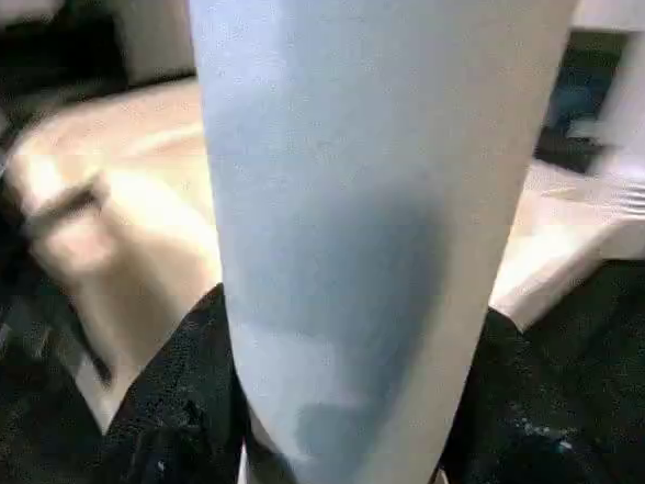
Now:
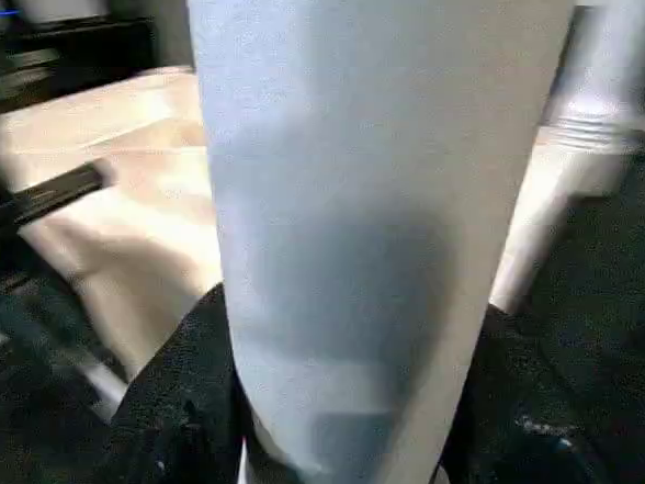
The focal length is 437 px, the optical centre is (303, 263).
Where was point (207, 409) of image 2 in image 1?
on the gripper
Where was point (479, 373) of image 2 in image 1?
on the gripper
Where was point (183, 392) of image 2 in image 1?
on the gripper
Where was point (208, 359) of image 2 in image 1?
on the gripper
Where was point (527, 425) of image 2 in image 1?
on the gripper
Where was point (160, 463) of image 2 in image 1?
on the gripper
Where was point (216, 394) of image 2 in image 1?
on the gripper
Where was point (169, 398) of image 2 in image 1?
on the gripper
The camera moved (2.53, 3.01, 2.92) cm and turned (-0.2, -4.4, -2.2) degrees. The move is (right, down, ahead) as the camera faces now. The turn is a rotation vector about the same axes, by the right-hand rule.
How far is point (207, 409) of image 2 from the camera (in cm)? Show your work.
Match in image 1: it moves with the camera, so can't triangulate
Depth ≈ 6.1 cm
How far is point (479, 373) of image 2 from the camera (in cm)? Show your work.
Match in image 1: it moves with the camera, so can't triangulate
Depth ≈ 7.0 cm
